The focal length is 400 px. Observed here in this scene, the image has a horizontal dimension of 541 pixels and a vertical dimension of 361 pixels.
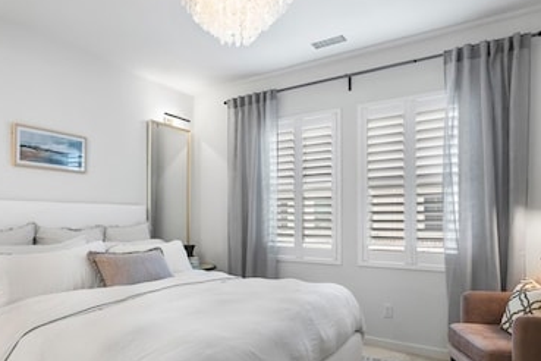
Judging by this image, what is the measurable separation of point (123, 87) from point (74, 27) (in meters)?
0.89

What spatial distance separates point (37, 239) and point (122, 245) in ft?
2.08

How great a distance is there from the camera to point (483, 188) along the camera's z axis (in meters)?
3.27

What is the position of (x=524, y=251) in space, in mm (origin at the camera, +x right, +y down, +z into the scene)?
(1896, 557, 3153)

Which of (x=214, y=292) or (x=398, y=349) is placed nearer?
(x=214, y=292)

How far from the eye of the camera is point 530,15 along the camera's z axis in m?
3.36

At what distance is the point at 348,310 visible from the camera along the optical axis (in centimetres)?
267

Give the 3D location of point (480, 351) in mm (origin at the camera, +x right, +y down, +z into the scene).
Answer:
(1270, 1056, 2467)

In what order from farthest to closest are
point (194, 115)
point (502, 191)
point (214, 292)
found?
point (194, 115), point (502, 191), point (214, 292)

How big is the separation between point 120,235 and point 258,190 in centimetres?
151

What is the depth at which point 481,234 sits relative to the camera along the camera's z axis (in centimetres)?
323

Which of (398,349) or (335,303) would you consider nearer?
(335,303)

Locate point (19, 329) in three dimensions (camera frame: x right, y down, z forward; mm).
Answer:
(-1192, 707, 1738)

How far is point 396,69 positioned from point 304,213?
1.58m

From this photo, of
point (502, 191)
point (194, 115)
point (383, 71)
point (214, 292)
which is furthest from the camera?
point (194, 115)

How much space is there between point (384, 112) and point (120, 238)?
2685 millimetres

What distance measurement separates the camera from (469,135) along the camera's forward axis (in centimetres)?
335

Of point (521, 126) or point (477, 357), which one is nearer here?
point (477, 357)

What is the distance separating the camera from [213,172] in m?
4.74

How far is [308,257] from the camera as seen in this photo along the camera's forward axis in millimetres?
4100

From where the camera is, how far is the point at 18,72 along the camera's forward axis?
3134 millimetres

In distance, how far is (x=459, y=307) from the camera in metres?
3.27

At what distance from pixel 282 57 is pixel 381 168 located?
56.0 inches
